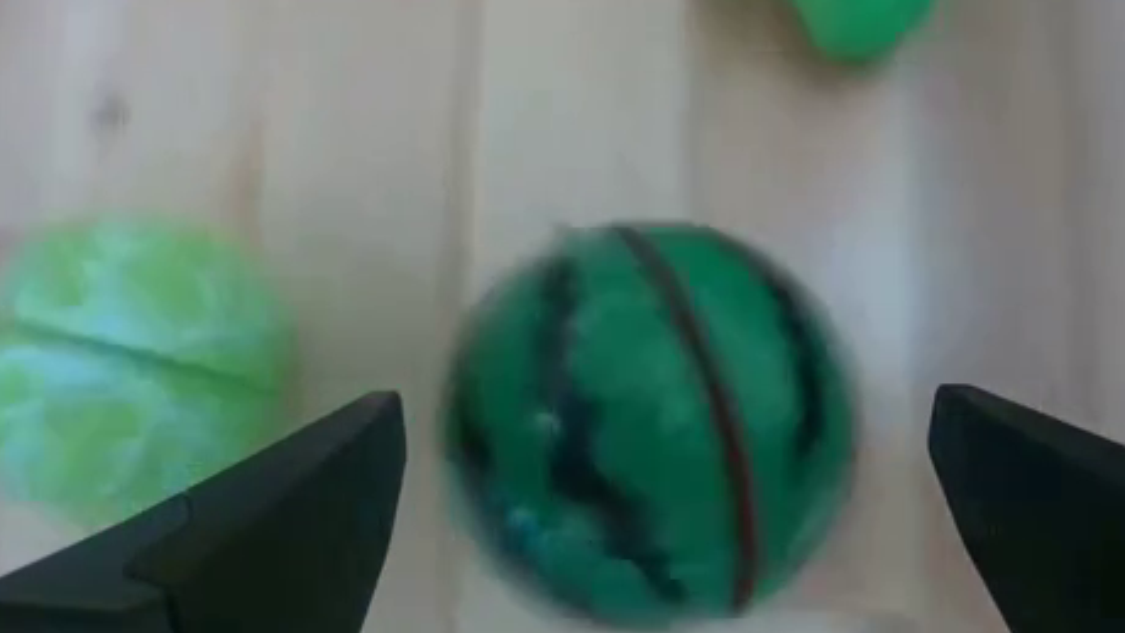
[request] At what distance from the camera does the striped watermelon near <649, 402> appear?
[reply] about 9.6 centimeters
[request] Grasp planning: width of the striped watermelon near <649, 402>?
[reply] about 5.5 centimeters
